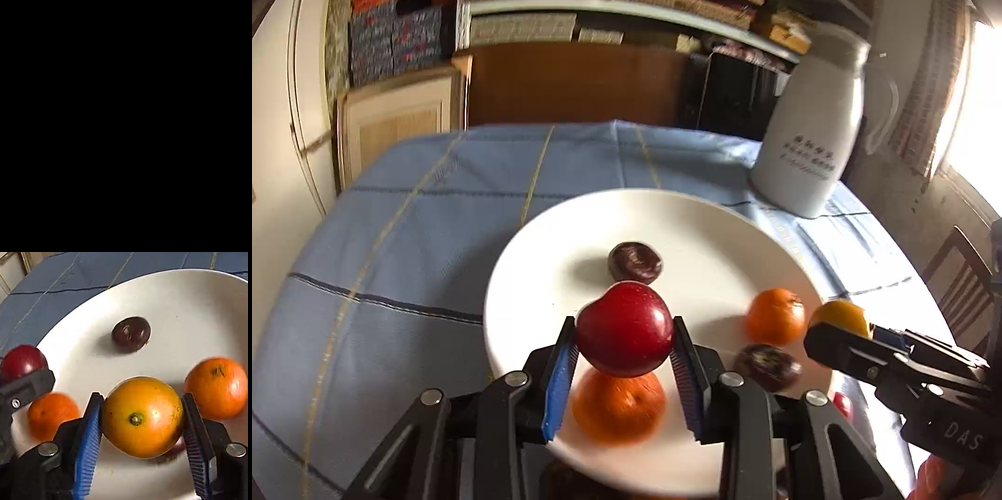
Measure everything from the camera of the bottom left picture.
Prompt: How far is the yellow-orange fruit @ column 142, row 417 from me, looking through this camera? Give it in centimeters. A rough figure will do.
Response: 10 centimeters

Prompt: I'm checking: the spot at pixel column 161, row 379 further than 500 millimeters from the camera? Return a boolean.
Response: false

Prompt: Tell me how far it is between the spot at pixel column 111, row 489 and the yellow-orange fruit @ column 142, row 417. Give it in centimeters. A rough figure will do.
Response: 10 centimeters

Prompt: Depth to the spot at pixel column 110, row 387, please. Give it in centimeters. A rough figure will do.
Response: 25 centimeters

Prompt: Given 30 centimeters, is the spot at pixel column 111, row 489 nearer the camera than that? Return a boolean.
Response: true

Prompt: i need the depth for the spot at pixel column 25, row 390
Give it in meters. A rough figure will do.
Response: 0.16 meters

